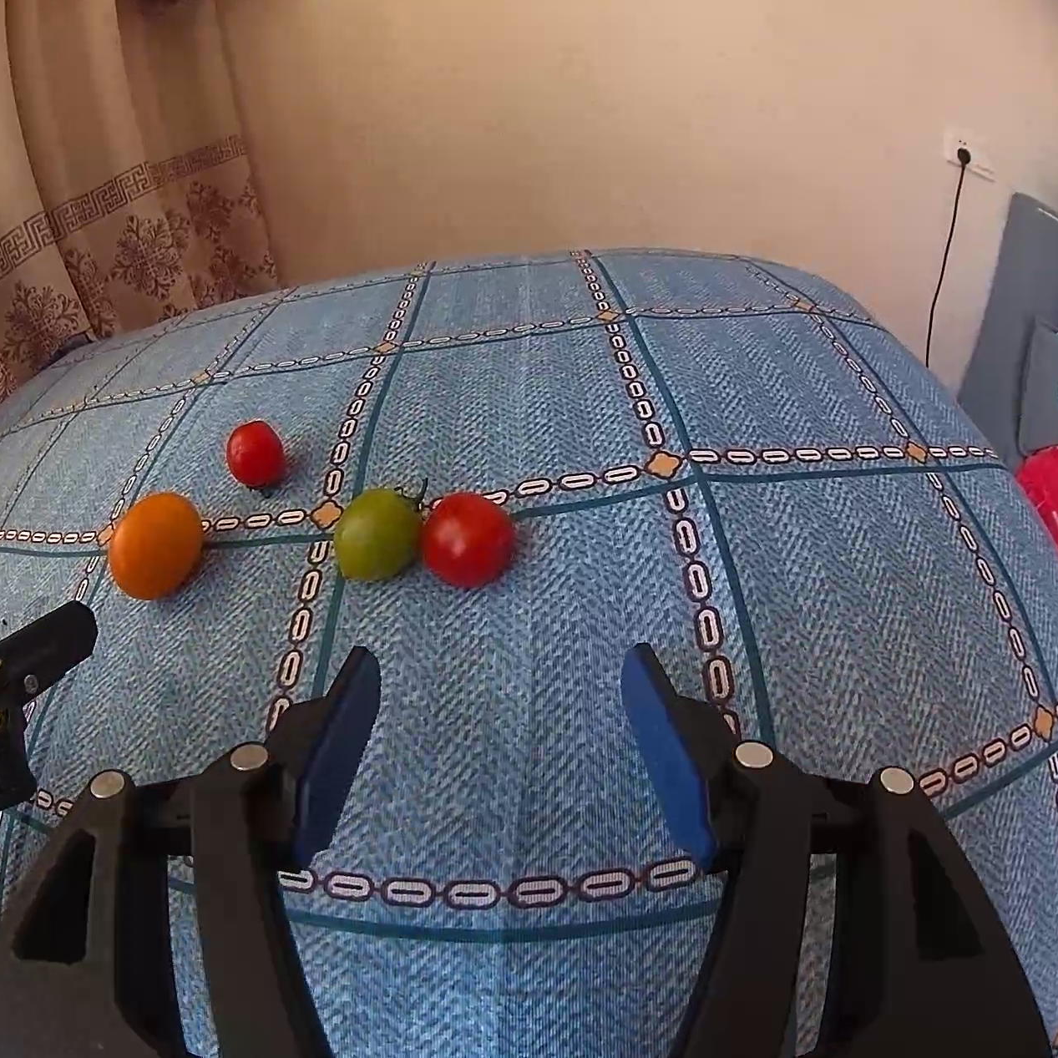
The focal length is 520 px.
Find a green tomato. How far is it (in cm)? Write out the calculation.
Location: (377, 539)
Edges: (377, 488), (377, 579)
Size in the image = 579 − 488 = 91 px
Actual size ≈ 2.8 cm
Depth = focal length × actual size / size in the image = 520 × 2.8 / 91 = 16.0 cm
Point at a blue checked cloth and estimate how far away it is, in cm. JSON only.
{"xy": [729, 475], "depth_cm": 16.9}
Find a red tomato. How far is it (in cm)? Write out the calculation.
Location: (469, 535)
Edges: (430, 513), (505, 568)
Size in the image = √((505 − 430)² + (568 − 513)²) = 93 px
Actual size ≈ 2.8 cm
Depth = focal length × actual size / size in the image = 520 × 2.8 / 93 = 15.7 cm
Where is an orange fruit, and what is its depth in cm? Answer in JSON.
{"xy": [159, 535], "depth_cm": 15.7}
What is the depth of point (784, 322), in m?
0.24
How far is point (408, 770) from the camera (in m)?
0.12
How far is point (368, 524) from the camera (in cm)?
15.4
